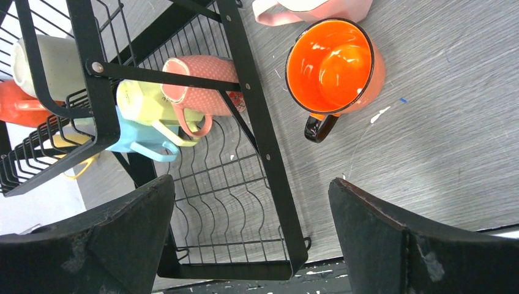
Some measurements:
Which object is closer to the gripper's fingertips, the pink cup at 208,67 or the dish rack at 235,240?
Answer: the pink cup
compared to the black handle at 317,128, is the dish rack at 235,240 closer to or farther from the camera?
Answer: farther
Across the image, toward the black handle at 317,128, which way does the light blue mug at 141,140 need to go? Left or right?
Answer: right
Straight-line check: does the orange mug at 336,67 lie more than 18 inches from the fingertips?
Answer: no
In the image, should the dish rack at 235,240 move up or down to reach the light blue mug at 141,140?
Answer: up
